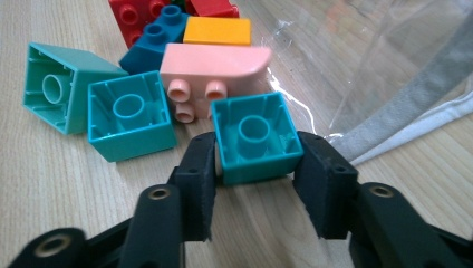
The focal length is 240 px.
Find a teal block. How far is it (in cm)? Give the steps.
Position in the image: (131, 124)
Edge pixels: (118, 79), (136, 155)
Apparent size = √((136 - 118)² + (155 - 79)²) = 78 px
Physical size ≈ 3.5 cm
Depth = focal length × physical size / apparent size = 240 × 3.5 / 78 = 10.8 cm
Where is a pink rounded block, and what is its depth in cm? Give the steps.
Position in the image: (209, 73)
Edge pixels: (161, 79), (266, 83)
Apparent size = √((266 - 161)² + (83 - 79)²) = 105 px
Physical size ≈ 4.5 cm
Depth = focal length × physical size / apparent size = 240 × 4.5 / 105 = 10.3 cm
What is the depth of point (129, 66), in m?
0.13
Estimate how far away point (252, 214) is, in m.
0.10
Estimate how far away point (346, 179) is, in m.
0.07
